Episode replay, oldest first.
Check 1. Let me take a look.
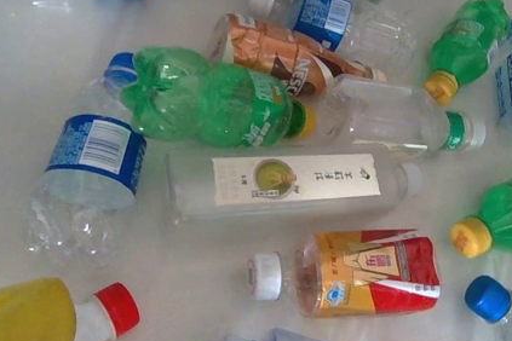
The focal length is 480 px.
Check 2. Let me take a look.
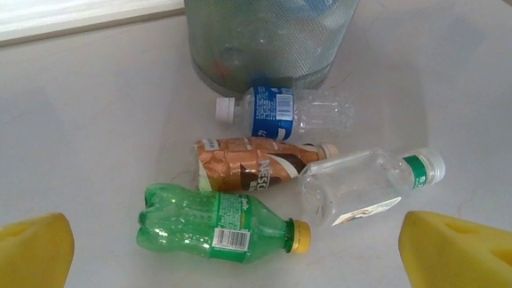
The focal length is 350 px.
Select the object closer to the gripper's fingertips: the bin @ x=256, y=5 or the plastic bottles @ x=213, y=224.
plastic bottles
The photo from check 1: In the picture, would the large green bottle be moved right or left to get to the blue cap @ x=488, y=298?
right
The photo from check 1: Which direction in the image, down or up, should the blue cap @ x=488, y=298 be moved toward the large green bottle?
up
